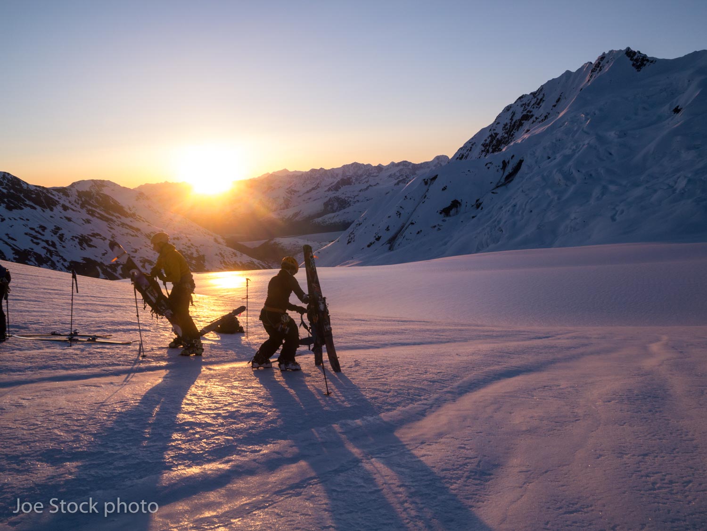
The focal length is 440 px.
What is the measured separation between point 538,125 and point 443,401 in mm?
78126

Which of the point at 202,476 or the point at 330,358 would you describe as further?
the point at 330,358

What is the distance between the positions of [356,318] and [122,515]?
10484 millimetres

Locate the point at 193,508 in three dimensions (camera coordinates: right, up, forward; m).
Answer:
(-1.17, -1.78, 3.22)

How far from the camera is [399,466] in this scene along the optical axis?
12.7 ft

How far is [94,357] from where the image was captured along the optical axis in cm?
714

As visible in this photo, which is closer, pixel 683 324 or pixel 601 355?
pixel 601 355

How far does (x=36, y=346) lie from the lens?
7.48 m

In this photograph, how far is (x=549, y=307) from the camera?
562 inches

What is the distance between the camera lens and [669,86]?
174 ft

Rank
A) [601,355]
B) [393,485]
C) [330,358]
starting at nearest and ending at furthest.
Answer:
[393,485] → [330,358] → [601,355]

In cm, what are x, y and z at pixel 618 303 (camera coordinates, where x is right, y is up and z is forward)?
(845, -122, 1400)

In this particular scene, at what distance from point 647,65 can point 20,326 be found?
7579 centimetres

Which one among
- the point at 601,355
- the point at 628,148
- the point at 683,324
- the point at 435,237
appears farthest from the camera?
the point at 435,237

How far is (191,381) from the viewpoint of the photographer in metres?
6.20

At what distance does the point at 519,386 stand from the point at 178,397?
4.59 m

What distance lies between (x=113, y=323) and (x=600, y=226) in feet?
137

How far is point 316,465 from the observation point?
12.7ft

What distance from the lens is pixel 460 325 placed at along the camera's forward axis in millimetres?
12367

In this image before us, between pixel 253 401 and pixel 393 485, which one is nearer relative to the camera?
pixel 393 485

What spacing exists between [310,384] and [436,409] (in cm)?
196

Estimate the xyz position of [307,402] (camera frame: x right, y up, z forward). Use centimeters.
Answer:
(-58, -172, 551)

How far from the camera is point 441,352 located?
28.0 feet
